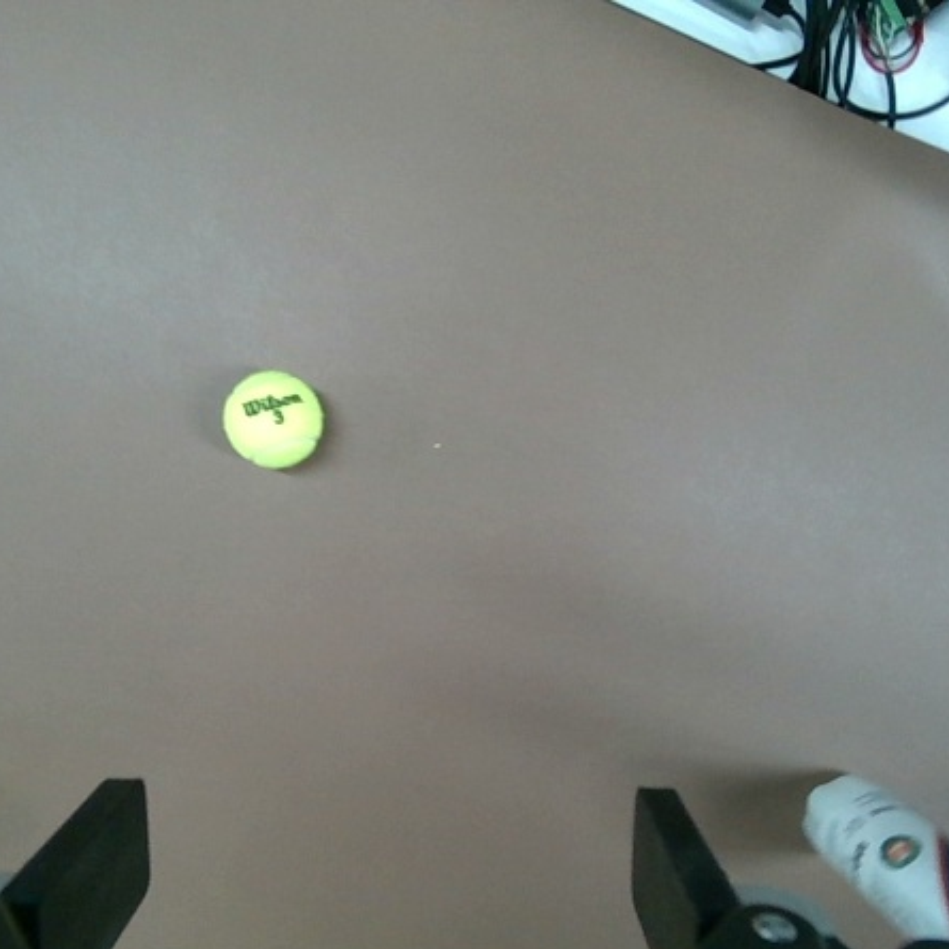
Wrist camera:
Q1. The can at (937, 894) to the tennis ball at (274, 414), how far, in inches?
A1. 21.7 inches.

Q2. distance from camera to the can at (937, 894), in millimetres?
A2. 545 millimetres.

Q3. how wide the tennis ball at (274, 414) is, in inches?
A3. 2.7 inches.

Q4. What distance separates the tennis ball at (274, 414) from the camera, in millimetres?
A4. 571 millimetres.

